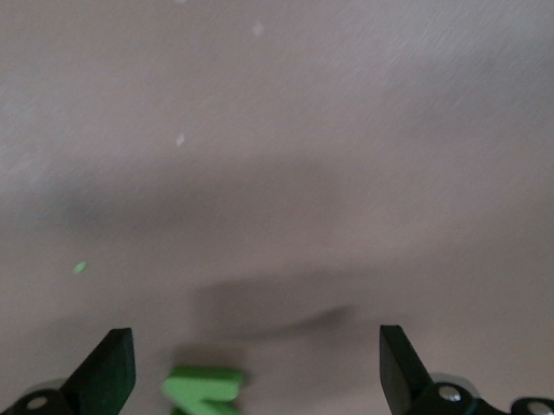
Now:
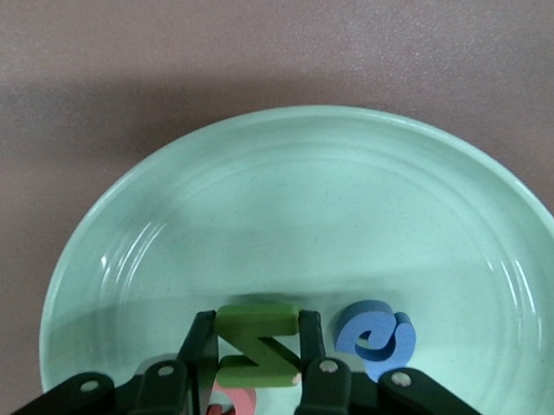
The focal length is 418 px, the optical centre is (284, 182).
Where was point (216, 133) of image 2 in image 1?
out of view
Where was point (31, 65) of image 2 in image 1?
out of view
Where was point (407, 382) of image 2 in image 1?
on the gripper
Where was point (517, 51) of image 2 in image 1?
out of view
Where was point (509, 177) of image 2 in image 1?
out of view
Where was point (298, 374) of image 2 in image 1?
on the gripper
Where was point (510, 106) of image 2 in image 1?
out of view
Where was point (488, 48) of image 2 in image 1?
out of view
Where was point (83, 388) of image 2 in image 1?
on the gripper
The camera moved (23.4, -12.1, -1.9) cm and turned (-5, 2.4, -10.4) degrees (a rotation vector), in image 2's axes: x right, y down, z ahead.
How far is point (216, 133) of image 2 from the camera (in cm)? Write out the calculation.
Same point in image 1: out of view, so can't triangulate
Depth ≈ 12.9 cm
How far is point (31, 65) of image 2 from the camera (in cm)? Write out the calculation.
Same point in image 1: out of view, so can't triangulate
Depth ≈ 15.0 cm
